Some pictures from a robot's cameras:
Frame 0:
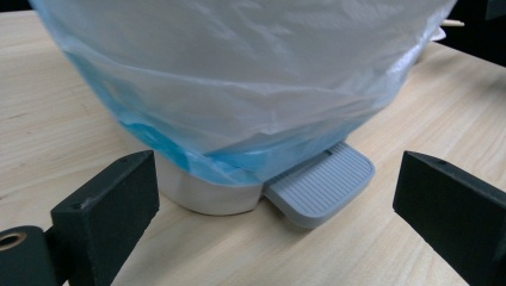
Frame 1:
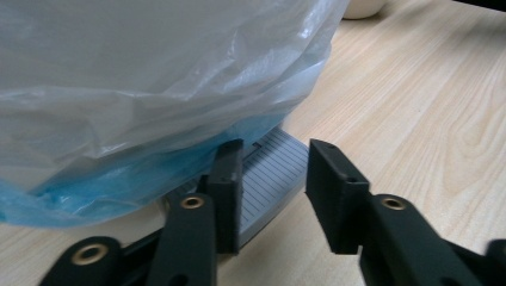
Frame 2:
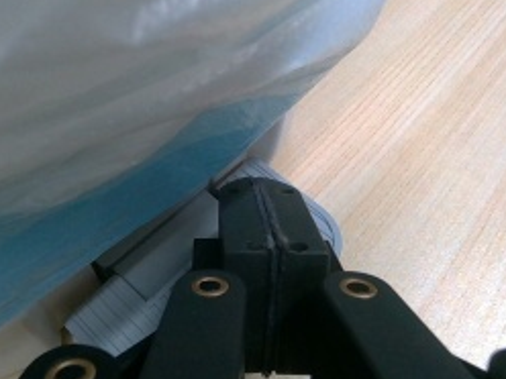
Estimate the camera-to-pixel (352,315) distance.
Approximately 63mm.

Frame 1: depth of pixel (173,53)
Approximately 62mm.

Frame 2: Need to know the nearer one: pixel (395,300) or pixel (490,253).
Pixel (395,300).

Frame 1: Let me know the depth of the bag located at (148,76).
Approximately 61mm.

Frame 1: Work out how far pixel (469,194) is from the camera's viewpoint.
Approximately 149mm.

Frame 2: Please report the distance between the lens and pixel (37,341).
Approximately 87mm.

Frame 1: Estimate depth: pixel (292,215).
Approximately 141mm.

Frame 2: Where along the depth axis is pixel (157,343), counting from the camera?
Approximately 56mm.

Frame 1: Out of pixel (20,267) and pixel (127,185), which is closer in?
Pixel (127,185).

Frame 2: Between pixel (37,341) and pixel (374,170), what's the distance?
Approximately 110mm.

